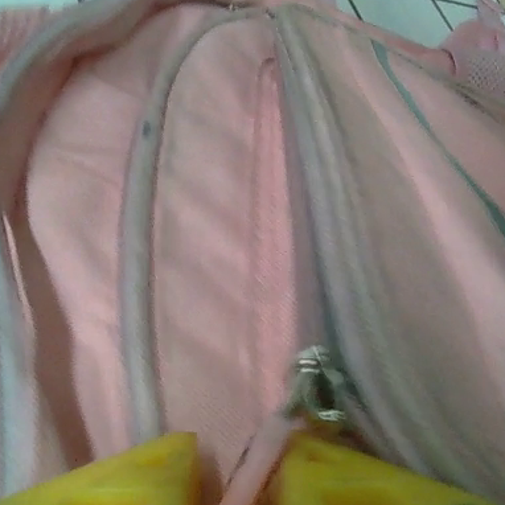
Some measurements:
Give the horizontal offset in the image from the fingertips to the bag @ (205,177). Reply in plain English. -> The sideways correction needed to align the end effector with the bag @ (205,177) is 0.6 cm left.
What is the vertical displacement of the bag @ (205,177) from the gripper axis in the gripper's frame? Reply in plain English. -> In the wrist camera image, the vertical offset of the bag @ (205,177) from the gripper's pointing line is 2.9 cm up.
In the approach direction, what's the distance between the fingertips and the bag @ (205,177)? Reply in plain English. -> The bag @ (205,177) lies ahead of the gripper tips, along the gripper axis, by 7.5 cm.
